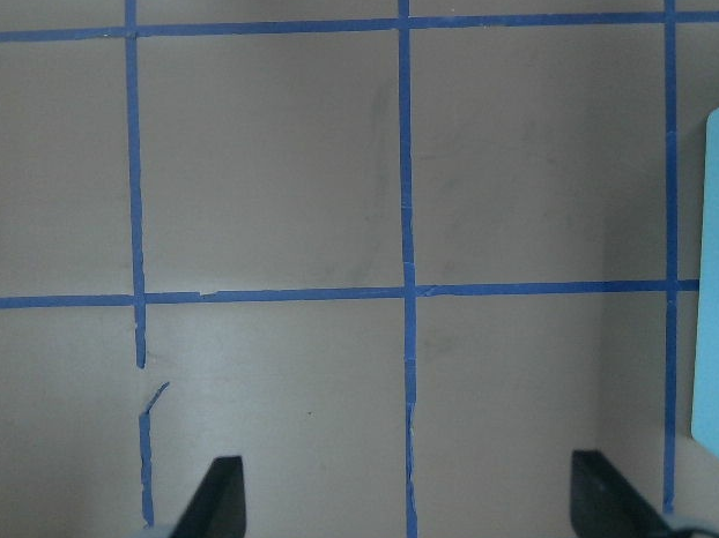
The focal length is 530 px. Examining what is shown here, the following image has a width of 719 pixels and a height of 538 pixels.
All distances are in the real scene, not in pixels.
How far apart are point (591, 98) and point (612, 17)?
73 millimetres

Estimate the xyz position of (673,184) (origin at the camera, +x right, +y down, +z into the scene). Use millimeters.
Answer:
(282, -76, 474)

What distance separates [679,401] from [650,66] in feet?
1.000

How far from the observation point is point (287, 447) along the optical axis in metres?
0.495

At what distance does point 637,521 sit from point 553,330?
1.287 feet

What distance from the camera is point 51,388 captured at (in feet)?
1.629

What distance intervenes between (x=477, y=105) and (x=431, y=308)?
0.187 m

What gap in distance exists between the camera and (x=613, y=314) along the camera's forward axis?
482mm

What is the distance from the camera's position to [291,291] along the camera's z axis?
48.7 cm

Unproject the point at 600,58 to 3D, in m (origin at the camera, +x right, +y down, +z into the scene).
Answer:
(0.214, -0.187, 0.469)

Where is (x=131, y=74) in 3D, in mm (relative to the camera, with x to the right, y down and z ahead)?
(-203, -174, 478)

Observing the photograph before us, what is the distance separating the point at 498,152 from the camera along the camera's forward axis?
0.476 meters

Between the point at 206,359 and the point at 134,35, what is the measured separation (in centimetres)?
29.7

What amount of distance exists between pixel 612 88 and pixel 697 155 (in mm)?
98

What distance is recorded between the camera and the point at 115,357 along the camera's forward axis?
0.494 meters

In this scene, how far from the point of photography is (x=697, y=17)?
46.6 cm

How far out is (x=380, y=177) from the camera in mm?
479

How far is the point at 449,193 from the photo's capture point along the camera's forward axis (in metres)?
0.479
